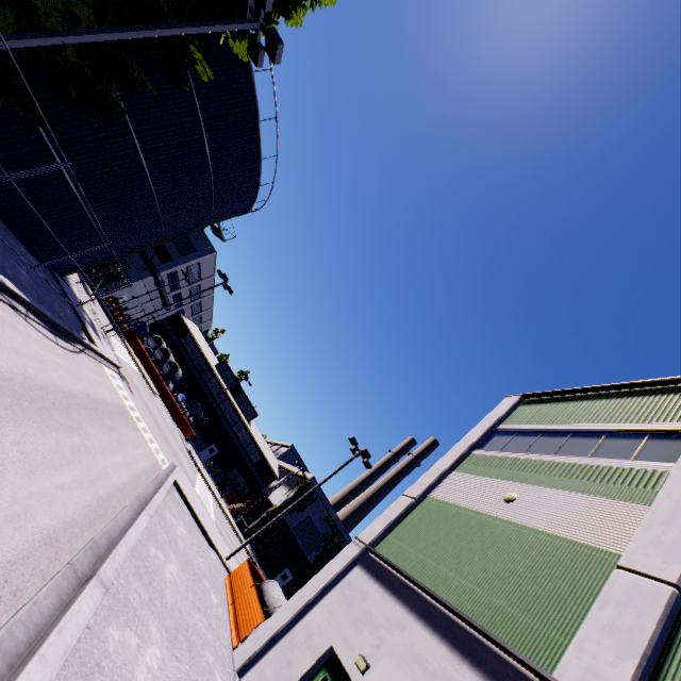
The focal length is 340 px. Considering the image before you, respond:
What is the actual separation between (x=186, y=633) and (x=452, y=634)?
6.61 metres

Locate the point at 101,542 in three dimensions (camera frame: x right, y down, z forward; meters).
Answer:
(-4.75, 4.01, 6.78)

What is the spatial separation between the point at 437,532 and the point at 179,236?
75.8 feet

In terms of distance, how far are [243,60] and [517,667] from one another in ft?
68.5

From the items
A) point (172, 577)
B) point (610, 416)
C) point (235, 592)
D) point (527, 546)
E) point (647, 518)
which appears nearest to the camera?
point (647, 518)

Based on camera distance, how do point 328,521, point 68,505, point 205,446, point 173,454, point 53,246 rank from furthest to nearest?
point 205,446
point 328,521
point 173,454
point 53,246
point 68,505

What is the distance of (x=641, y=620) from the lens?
560 centimetres

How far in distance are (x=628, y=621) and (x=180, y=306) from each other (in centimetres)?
6359

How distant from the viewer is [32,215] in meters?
14.6

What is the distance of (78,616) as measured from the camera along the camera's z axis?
14.6 feet

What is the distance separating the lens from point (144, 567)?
890 centimetres

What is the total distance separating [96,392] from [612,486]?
17.5 meters

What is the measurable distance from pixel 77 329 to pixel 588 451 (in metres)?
22.5

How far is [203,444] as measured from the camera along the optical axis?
5166 cm

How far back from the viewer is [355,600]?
10.0m

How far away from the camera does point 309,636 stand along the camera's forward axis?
31.9 feet

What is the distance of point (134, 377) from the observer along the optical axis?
96.6ft

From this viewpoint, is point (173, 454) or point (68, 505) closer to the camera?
point (68, 505)

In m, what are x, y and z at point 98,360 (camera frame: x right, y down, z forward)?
(-12.41, 1.01, 17.45)

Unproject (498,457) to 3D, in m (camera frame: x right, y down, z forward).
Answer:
(5.96, 4.40, 12.85)

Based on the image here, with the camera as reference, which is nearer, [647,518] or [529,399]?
[647,518]

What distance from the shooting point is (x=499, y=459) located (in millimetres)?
12680
